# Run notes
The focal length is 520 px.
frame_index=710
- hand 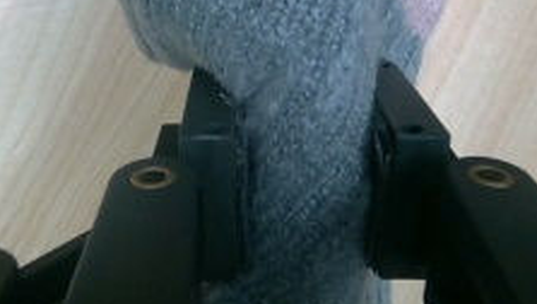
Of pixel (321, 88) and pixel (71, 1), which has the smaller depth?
pixel (321, 88)
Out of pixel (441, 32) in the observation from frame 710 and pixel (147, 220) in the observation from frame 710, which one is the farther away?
pixel (441, 32) in the observation from frame 710
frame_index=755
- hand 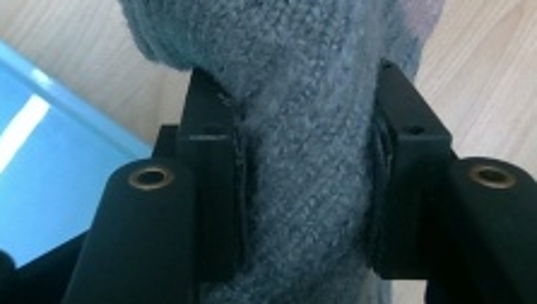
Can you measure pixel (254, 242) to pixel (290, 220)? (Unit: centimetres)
0.8 cm
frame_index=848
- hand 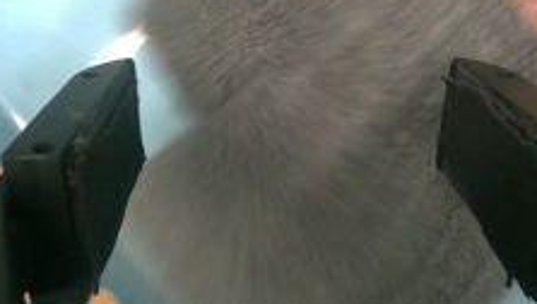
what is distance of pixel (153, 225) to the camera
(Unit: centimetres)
16.1 cm
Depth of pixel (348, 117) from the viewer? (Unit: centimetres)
12.6 cm
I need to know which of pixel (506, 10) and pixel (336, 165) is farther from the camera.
pixel (336, 165)
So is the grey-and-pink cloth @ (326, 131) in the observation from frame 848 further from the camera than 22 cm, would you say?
no
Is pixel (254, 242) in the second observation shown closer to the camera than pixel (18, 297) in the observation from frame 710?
no
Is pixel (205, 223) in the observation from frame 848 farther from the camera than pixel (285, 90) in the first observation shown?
yes
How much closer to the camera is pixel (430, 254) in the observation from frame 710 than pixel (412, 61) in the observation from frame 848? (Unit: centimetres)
3.3 cm
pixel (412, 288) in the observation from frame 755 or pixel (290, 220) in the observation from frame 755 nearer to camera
pixel (290, 220) in the observation from frame 755
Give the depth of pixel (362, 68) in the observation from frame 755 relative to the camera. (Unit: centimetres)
8.6 cm
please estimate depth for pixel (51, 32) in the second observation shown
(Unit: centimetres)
26.3 cm
